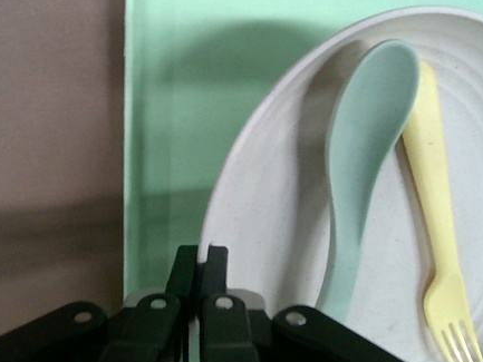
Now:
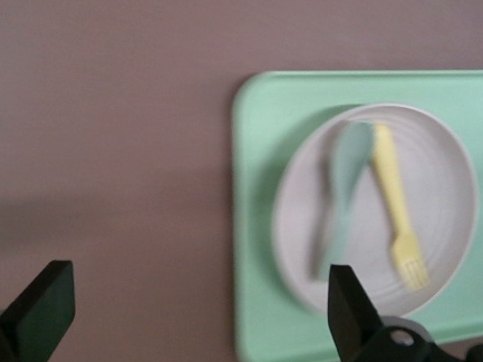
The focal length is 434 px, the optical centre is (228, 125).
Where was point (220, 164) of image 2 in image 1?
[99, 84]
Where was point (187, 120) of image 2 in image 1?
out of view
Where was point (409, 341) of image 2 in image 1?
on the gripper
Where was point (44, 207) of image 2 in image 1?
out of view
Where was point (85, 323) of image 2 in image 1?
out of view
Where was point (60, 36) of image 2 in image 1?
out of view
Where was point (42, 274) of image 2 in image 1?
on the gripper
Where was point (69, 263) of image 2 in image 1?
on the gripper
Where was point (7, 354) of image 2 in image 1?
on the gripper
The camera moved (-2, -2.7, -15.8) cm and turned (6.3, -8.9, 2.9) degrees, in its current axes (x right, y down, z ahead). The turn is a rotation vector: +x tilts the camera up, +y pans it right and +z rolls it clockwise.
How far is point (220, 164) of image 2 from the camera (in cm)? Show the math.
In image 1: (99, 84)
Lens distortion: small
Without the rotation = (99, 84) rotated by (-6.3, 8.9, -2.9) degrees = (169, 137)
Shift in x = 169 - 220 = -51 px
Pixels from centre = 169 - 228 = -59 px
Depth = (focal length * move right - pixels from centre * move ahead) / shift = (434 * (-2) - (-59) * (-15.8)) / (-51) = (-868 - 932.2) / (-51) = -1800.2 / (-51) = 35.3 cm
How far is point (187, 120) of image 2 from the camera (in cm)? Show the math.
In image 1: out of view, so can't triangulate
Depth by eye: about 34.9 cm
